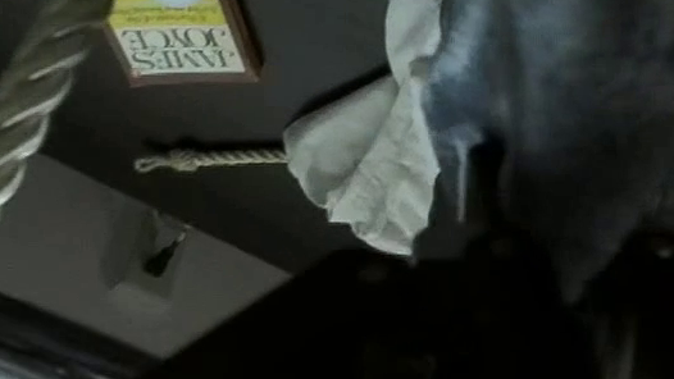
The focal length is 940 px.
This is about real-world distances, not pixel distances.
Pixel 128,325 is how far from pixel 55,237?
around 0.147m
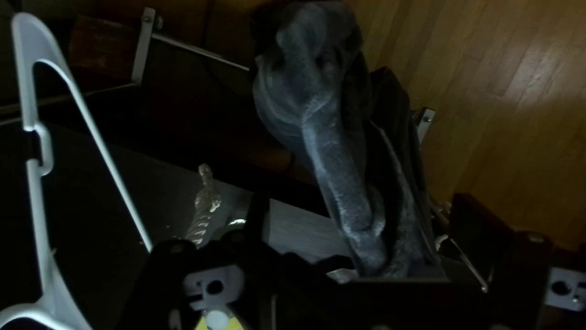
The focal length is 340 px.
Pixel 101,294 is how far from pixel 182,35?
around 0.623m
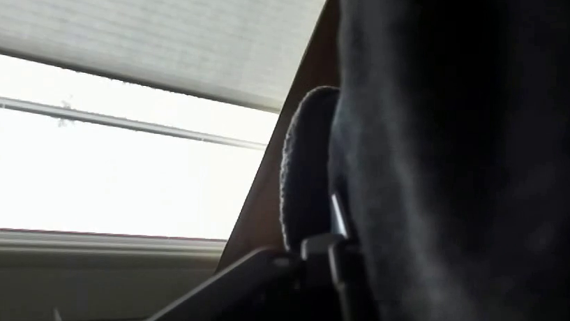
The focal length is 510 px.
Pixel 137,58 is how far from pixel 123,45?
around 0.046m
